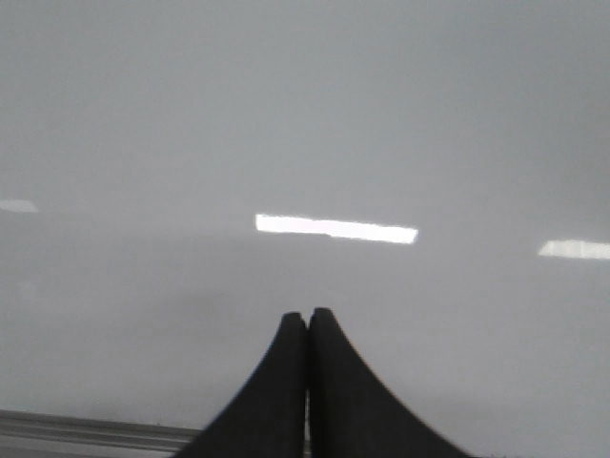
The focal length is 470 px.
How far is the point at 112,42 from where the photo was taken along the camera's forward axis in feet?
0.866

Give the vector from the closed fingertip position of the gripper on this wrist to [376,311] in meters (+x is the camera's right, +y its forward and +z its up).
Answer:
(0.035, 0.130, -0.017)

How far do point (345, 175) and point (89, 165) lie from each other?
0.140m

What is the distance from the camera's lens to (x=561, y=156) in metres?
0.255

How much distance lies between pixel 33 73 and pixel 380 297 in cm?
22.7

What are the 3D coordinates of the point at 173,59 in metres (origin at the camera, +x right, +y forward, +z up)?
(-0.075, 0.262, 0.089)

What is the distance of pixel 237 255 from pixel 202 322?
0.129 feet

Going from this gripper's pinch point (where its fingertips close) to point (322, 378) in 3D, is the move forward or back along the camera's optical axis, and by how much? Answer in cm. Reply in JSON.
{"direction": "back", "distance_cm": 3.2}

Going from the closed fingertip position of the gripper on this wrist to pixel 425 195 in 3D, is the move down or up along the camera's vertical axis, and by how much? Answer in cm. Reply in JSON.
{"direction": "up", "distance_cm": 4.5}

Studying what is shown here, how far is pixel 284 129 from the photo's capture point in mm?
256

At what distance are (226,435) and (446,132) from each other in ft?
0.729

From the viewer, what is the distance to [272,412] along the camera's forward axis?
0.072m

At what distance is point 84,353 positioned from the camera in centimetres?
24.4

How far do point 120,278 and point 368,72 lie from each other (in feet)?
0.570

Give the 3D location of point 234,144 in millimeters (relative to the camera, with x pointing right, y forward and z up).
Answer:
(-40, 255, 41)

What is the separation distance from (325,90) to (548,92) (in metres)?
0.123

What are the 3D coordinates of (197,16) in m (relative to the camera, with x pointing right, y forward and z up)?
(-0.062, 0.264, 0.113)

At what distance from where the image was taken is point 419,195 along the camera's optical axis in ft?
0.825

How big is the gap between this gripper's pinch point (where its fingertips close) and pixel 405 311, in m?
0.140

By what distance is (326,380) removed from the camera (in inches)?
3.28

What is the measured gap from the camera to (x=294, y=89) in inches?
10.17

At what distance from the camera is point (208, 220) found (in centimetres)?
25.1
